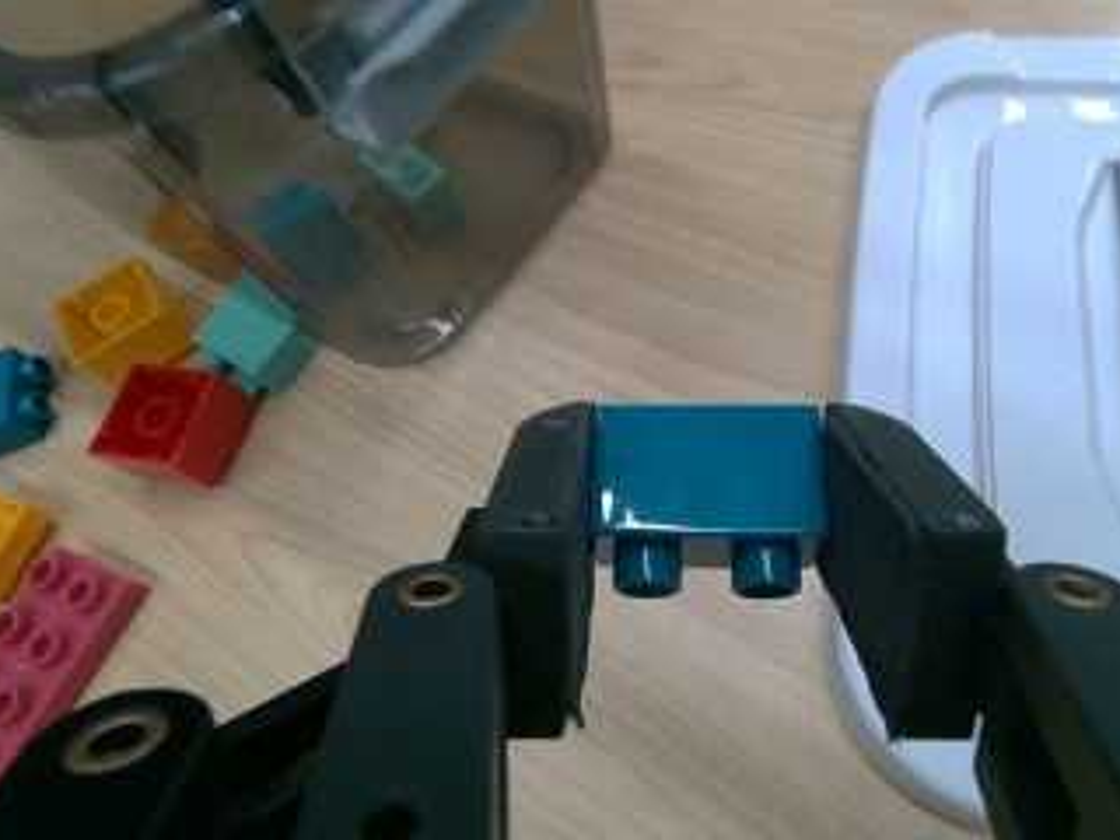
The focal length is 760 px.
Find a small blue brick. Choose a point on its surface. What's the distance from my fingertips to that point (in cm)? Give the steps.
Where the fingertips would meet: at (705, 464), depth: about 11.2 cm
Small blue brick: at (1, 407), depth: about 24.6 cm
Forward = object depth - fingertip depth = 24.6 - 11.2 = 13.4 cm
Right of the fingertips: about -21.8 cm
Down from the fingertips: about -1.0 cm
Distance = sqrt(forward^2 + right^2 + down^2) = sqrt(13.4^2 + (-21.8)^2 + (-1.0)^2) = 25.6 cm
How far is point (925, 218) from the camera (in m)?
0.231
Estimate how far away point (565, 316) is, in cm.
24.5
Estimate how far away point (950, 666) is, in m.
0.071
